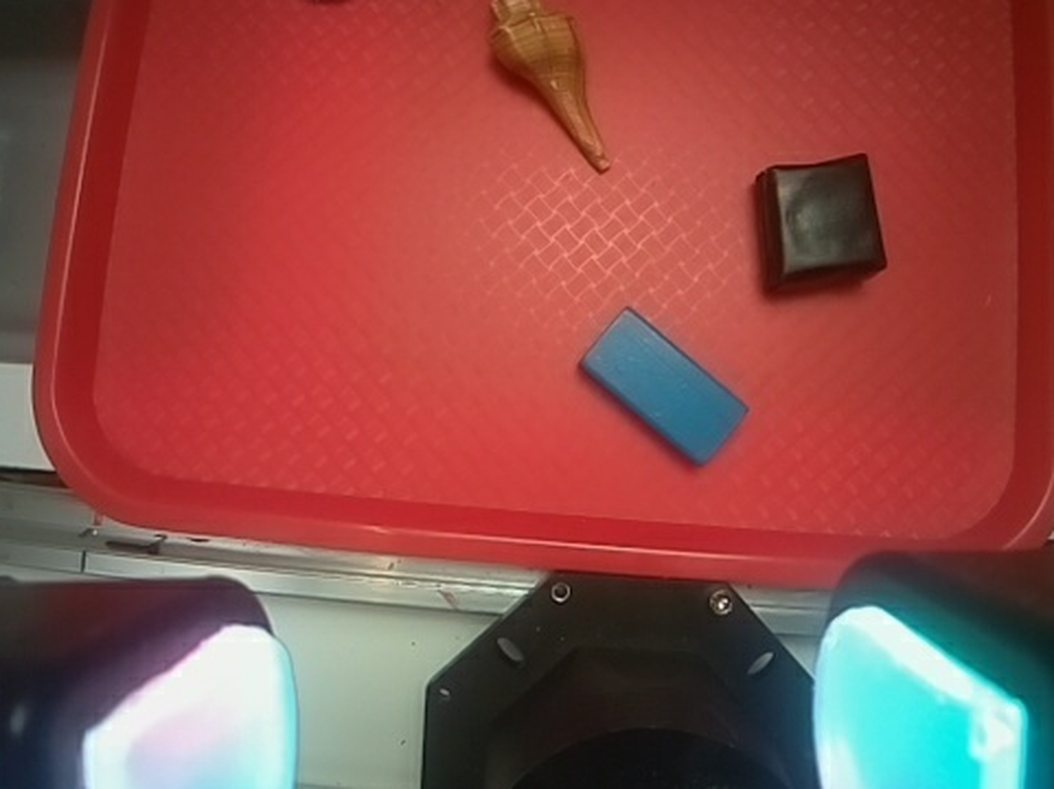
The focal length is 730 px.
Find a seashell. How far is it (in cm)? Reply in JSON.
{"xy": [548, 62], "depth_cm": 28.8}
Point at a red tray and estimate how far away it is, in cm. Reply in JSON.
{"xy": [524, 452], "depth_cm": 29.2}
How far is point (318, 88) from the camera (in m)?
0.31
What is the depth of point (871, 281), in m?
0.30
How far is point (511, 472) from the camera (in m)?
0.29
